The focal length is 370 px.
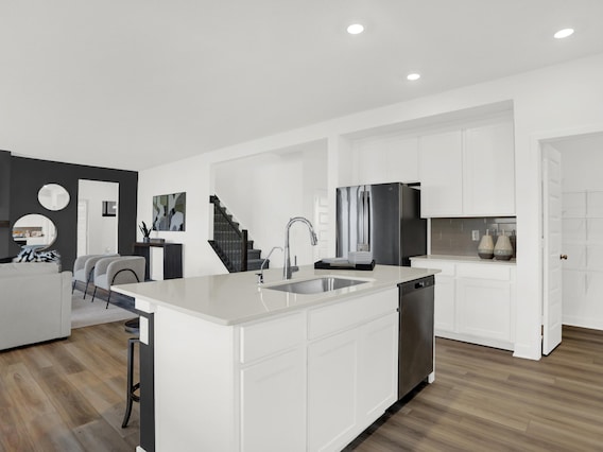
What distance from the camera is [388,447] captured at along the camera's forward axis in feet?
6.62

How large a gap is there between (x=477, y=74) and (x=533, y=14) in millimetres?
965

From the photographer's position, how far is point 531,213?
338 centimetres

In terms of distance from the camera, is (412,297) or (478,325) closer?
(412,297)

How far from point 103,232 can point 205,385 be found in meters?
8.76

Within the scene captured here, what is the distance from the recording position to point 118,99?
4.21m

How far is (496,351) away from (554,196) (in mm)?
1684

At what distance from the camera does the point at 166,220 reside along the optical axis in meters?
8.33

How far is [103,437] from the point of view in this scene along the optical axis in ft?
6.93

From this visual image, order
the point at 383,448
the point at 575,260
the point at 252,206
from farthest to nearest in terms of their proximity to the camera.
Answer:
the point at 252,206, the point at 575,260, the point at 383,448

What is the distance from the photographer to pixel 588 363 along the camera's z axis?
3241 mm

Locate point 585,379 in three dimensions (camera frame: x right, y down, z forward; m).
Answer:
(2.27, 1.22, 2.90)

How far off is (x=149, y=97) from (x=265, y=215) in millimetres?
4236

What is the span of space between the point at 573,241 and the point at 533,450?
342 cm

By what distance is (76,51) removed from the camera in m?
3.07

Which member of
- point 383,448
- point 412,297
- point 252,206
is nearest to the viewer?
point 383,448

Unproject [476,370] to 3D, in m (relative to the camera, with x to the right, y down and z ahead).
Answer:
(1.49, 1.23, 3.11)

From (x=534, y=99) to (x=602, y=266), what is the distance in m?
2.35

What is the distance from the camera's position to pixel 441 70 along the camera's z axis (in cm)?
339

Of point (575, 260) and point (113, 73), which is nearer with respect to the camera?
point (113, 73)

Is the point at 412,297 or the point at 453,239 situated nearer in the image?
the point at 412,297

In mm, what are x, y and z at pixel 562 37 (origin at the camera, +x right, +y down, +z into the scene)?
(2003, -1448, 2795)

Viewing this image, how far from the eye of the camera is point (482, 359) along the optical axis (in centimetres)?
340
